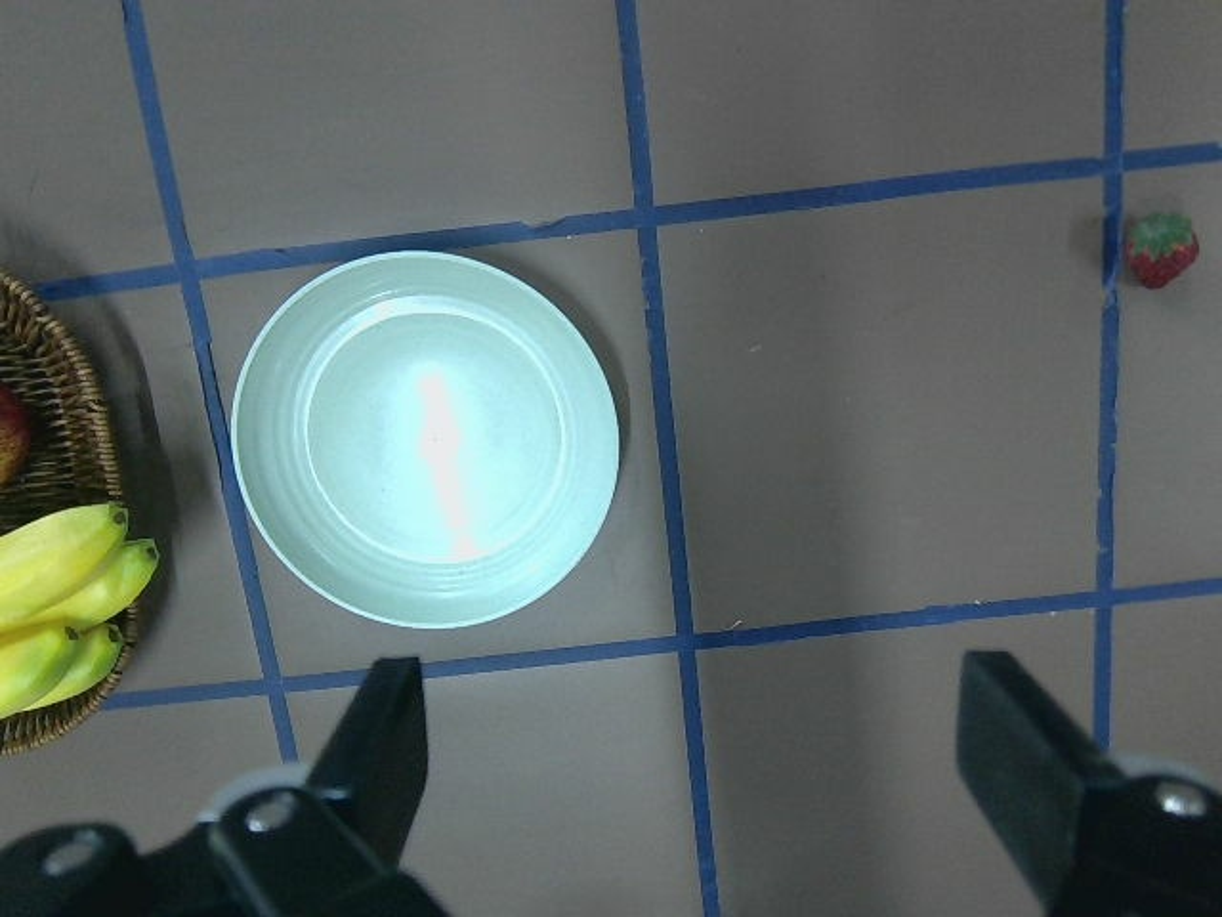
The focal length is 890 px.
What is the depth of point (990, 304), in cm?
46.7
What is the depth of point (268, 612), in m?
0.504
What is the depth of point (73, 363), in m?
0.437
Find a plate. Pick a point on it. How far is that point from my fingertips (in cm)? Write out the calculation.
Where the fingertips would meet: pixel (690, 673), depth ≈ 15.9 cm
Plate: pixel (424, 438), depth ≈ 47.5 cm
Forward = object depth - fingertip depth = 47.5 - 15.9 = 31.6 cm
Right of the fingertips ≈ -11.8 cm
Down from the fingertips ≈ -4.8 cm
Straight-line distance = sqrt(forward^2 + right^2 + down^2) = sqrt(31.6^2 + (-11.8)^2 + (-4.8)^2) = 34.1 cm
